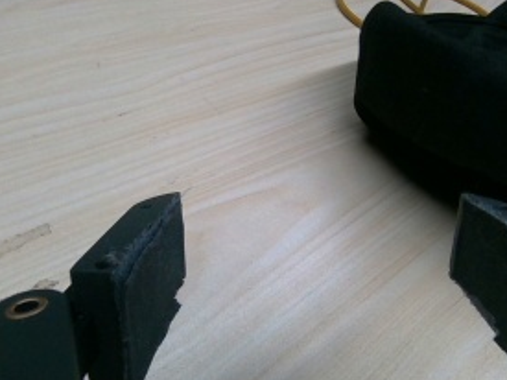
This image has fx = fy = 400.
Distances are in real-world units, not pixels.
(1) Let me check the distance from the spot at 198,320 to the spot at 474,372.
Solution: About 10.7 cm
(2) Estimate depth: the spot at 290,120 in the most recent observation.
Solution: About 24.0 cm
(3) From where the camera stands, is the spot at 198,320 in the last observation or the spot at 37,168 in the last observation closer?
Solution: The spot at 198,320 in the last observation
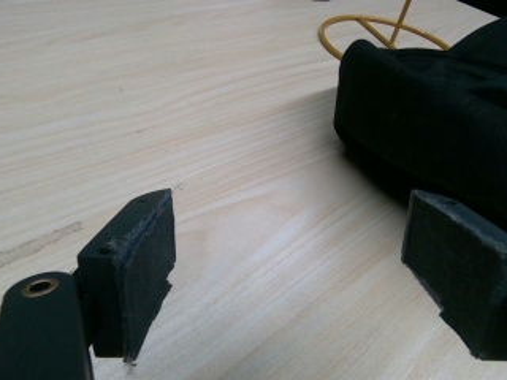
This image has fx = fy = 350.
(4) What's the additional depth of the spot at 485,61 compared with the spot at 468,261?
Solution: About 17.9 cm
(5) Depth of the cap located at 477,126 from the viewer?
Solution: About 16.7 cm
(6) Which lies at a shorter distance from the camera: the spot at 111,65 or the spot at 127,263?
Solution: The spot at 127,263
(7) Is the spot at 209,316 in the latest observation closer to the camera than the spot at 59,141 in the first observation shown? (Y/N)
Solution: Y
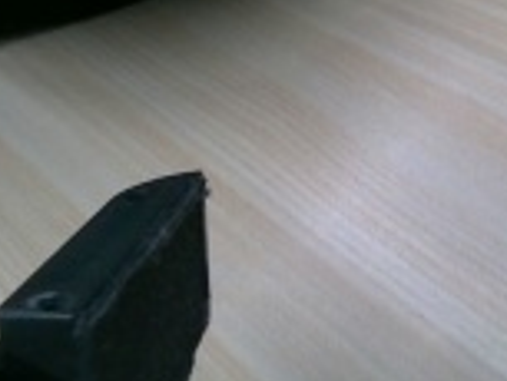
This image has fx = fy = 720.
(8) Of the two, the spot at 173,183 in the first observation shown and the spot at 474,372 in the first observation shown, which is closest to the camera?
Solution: The spot at 474,372 in the first observation shown
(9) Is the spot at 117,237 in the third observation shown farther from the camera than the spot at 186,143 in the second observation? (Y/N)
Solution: N
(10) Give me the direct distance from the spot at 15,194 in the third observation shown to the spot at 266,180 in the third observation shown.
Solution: About 6.3 cm
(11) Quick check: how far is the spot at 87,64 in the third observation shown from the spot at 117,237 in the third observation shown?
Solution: About 14.3 cm
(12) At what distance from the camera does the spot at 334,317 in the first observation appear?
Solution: About 15.6 cm
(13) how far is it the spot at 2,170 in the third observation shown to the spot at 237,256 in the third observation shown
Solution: About 7.1 cm
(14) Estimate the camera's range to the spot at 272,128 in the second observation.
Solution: About 25.1 cm
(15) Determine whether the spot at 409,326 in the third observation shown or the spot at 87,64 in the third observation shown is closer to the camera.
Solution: The spot at 409,326 in the third observation shown
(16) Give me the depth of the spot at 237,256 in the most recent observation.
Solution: About 16.5 cm
